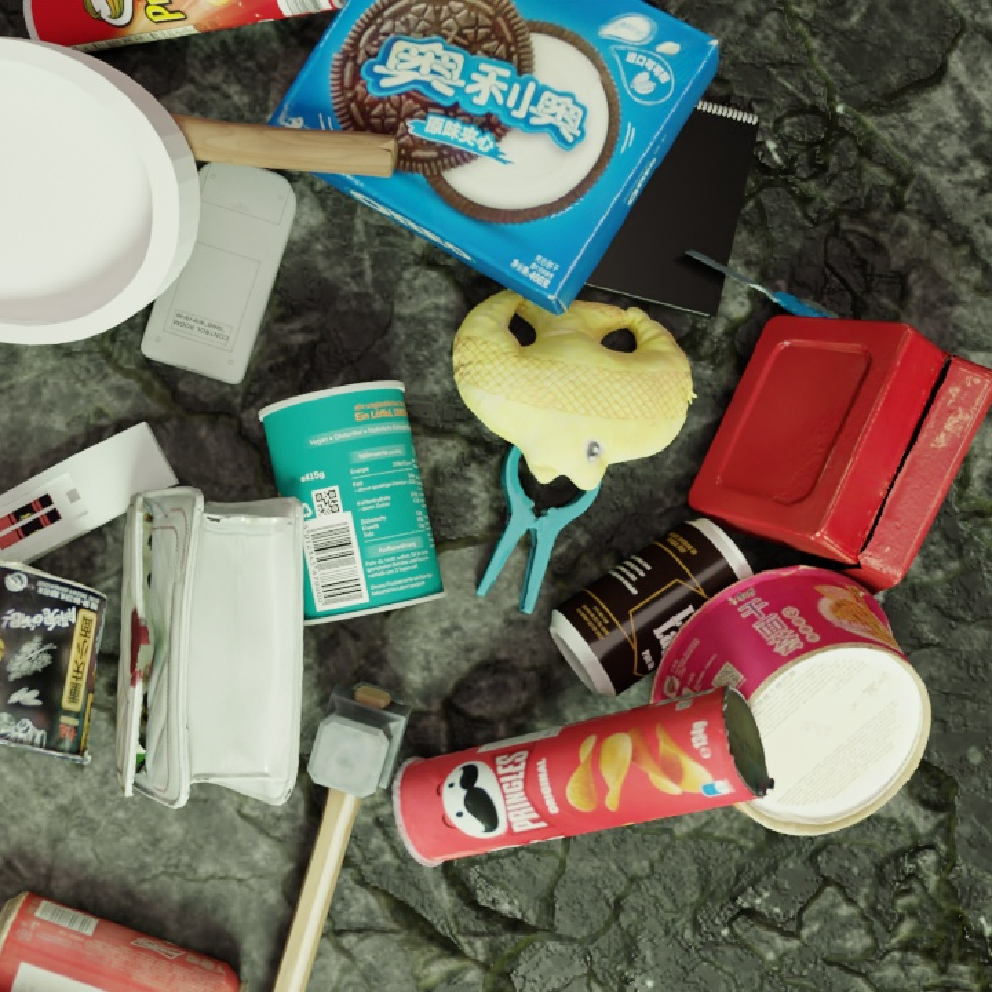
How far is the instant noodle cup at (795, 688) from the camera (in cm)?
82.2
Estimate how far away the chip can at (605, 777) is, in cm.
79.3
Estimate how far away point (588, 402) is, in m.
0.83
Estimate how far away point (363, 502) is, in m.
0.79
